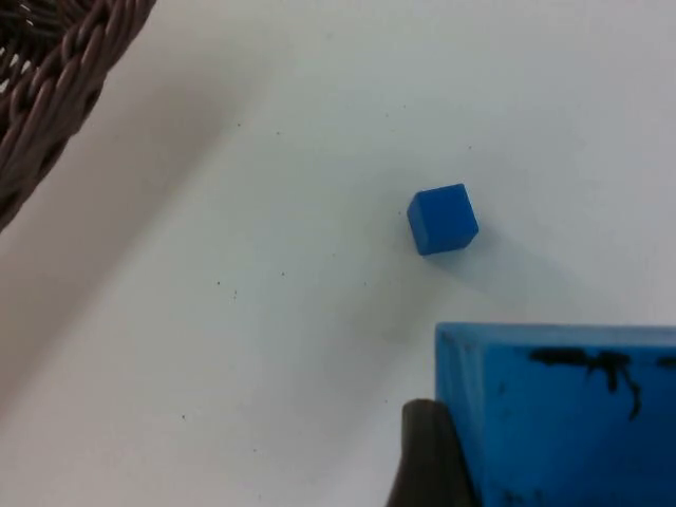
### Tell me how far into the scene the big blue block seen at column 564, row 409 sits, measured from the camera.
I'd say 7.9 centimeters.

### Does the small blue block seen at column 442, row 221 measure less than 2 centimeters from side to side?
no

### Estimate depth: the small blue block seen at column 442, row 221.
Looks like 35.4 centimeters.

